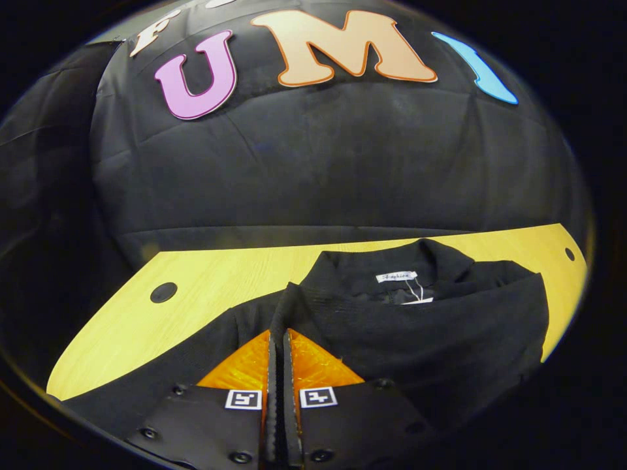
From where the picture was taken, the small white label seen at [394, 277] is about 10 in away.
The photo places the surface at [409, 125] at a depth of 14 in.
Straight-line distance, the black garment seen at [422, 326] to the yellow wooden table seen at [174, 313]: 11 in.
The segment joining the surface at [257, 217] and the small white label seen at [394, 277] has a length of 14 in.
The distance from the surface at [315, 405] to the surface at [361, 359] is 5 in.
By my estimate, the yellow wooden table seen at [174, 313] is 8 in from the camera.
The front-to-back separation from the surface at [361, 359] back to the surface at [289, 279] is 5 in.
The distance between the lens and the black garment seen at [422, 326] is 7 in.
